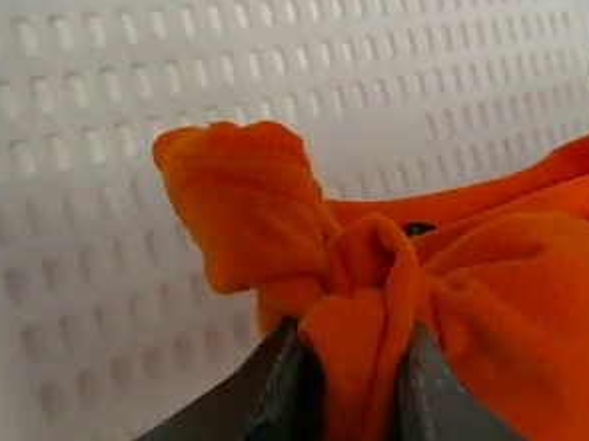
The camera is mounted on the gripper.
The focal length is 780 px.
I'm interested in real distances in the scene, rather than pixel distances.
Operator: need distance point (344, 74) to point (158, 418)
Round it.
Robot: 0.13 meters.
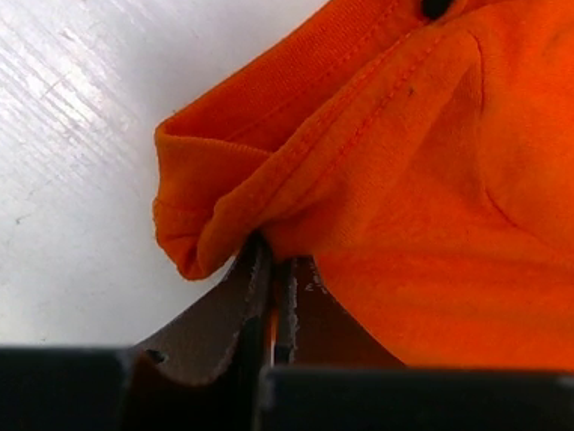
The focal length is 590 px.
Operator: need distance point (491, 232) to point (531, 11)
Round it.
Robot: 0.06 meters.
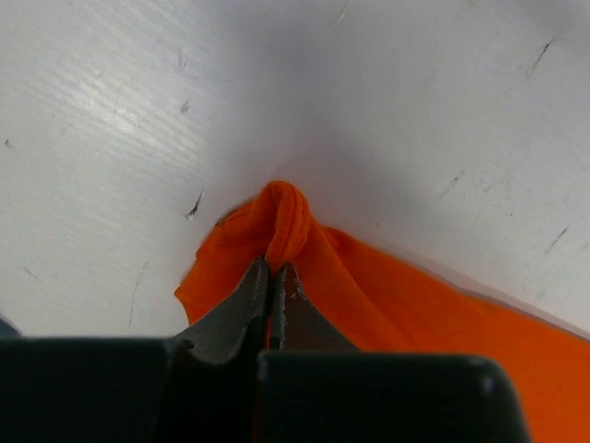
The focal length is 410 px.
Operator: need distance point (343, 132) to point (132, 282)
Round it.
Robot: 0.11 meters.
